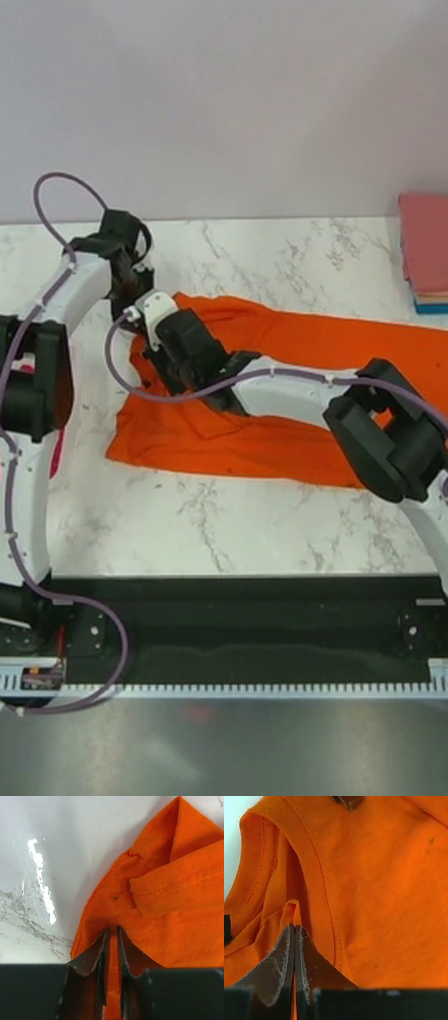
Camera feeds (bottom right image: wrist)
How far off is the orange t-shirt at (x=399, y=886) from whoever took this picture?
[1] 94 mm
[2] 188 mm
[3] 752 mm
[4] 376 mm
2
The point at (x=309, y=852) — depth?
[1] 82 mm
[2] 17 mm
[3] 38 mm
[4] 179 mm
4
What depth does the camera see the point at (x=332, y=872) at?
[1] 184 mm
[2] 124 mm
1
Depth reading at the point at (x=437, y=836)?
[1] 73 mm
[2] 45 mm
[3] 194 mm
[4] 119 mm
3
Is it the case that the point at (x=433, y=993) is closer to the camera than the point at (x=284, y=963)?
[1] Yes
[2] No
1
Estimate depth: the point at (x=310, y=895).
[1] 351 mm
[2] 704 mm
[3] 175 mm
3
